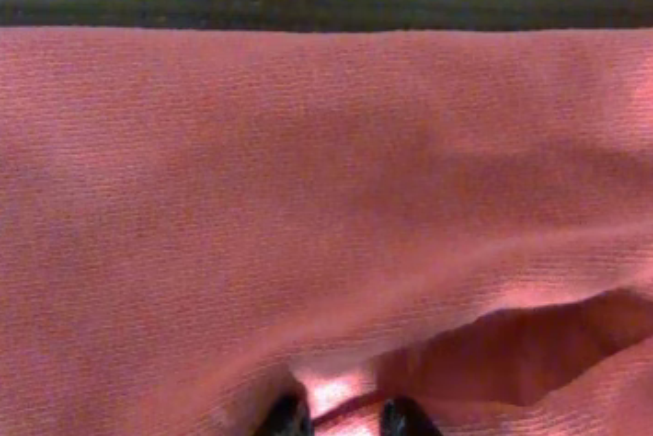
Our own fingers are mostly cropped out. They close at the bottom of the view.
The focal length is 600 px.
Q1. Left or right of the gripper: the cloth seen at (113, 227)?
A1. Left for the cloth seen at (113, 227).

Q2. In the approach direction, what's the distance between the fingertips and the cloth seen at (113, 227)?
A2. Still 0.9 cm.

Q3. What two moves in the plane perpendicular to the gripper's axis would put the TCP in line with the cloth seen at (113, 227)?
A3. Shift 3.4 cm to the left and 3.1 cm up.

